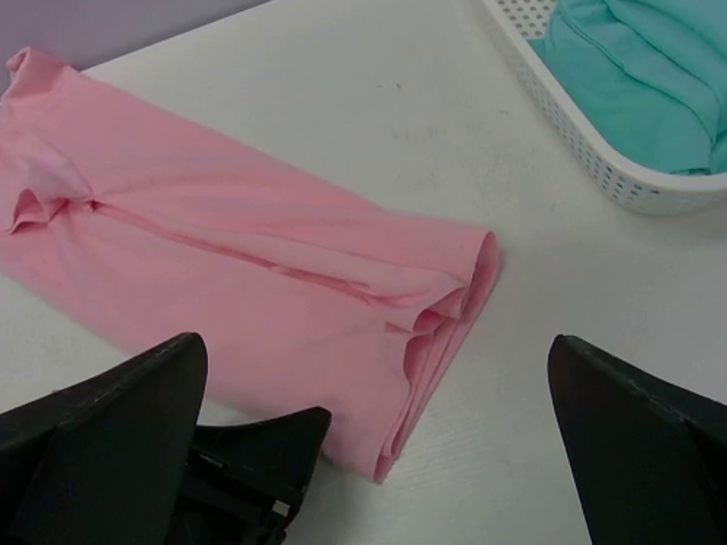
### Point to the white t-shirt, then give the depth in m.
I'd need a view that shows the white t-shirt, and this one doesn't.

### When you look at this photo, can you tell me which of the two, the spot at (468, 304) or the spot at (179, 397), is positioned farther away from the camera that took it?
The spot at (468, 304), by depth.

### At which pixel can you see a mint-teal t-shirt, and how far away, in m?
(685, 50), 0.441 metres

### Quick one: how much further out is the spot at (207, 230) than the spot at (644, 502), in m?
Roughly 0.428 metres.

